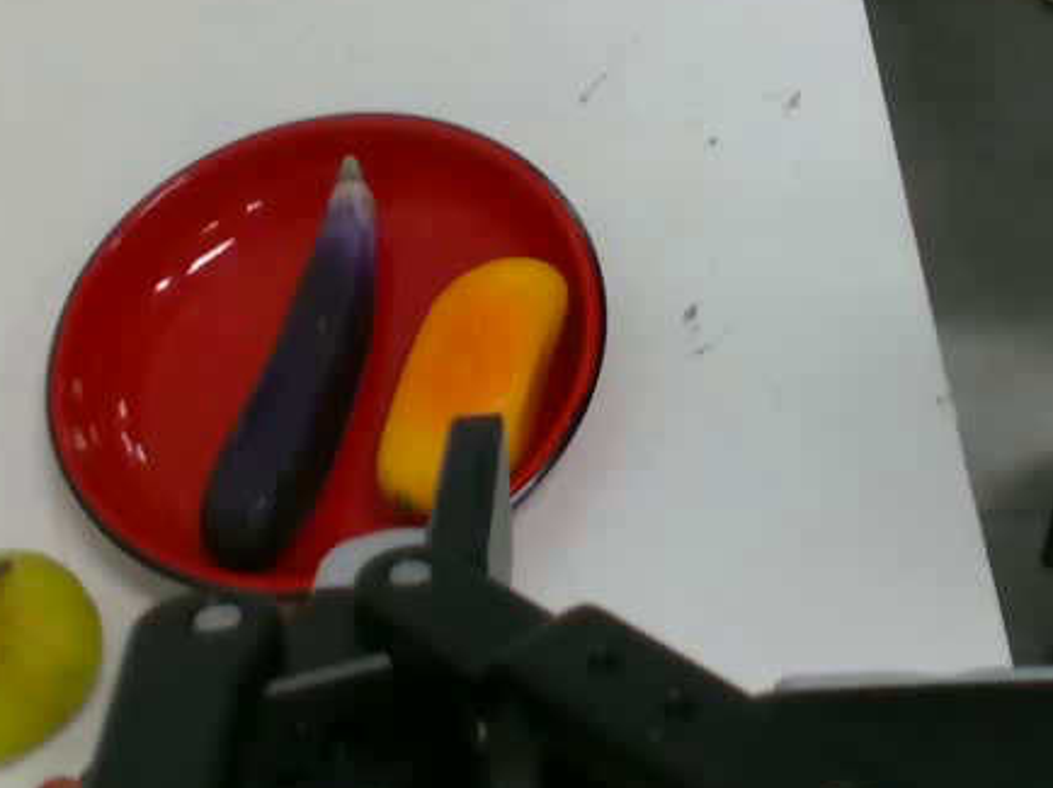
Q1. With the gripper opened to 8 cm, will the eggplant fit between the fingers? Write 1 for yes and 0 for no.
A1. 1

